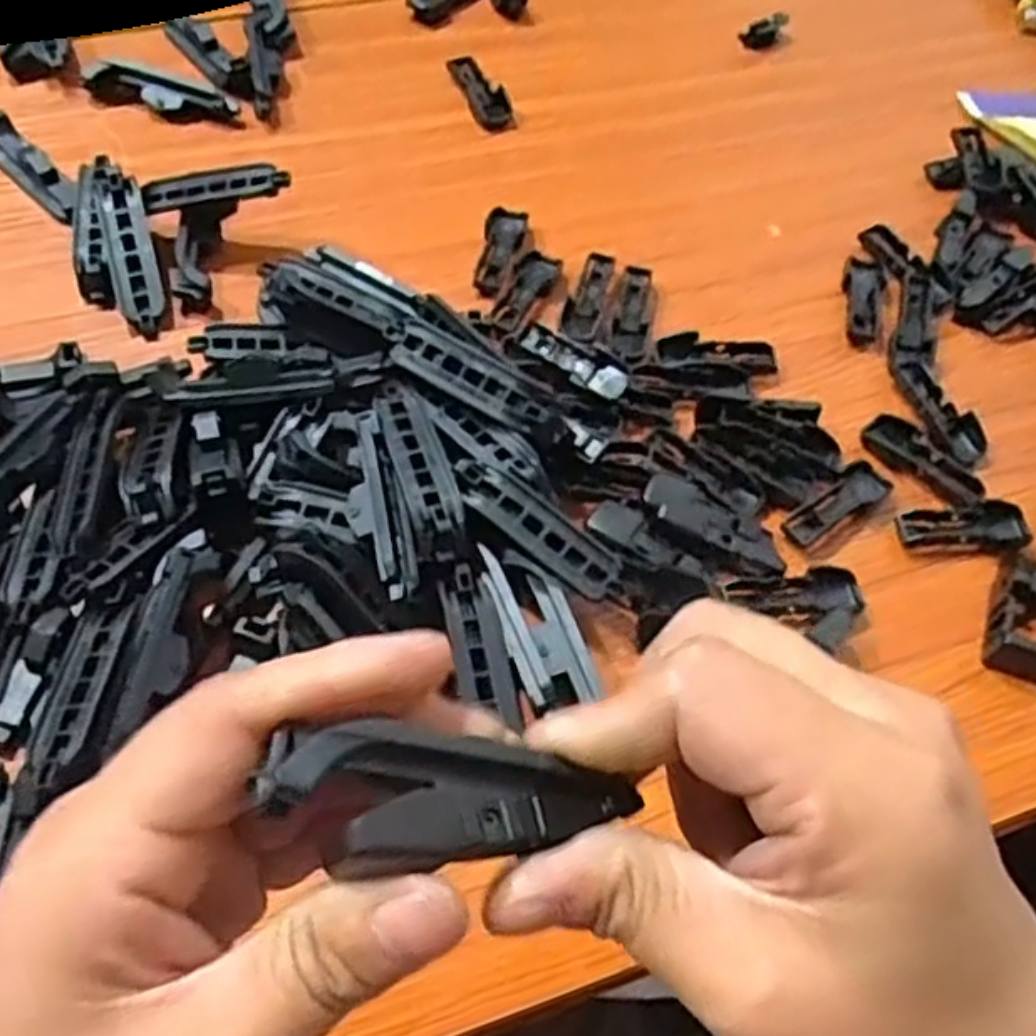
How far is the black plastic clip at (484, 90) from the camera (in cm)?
51.2
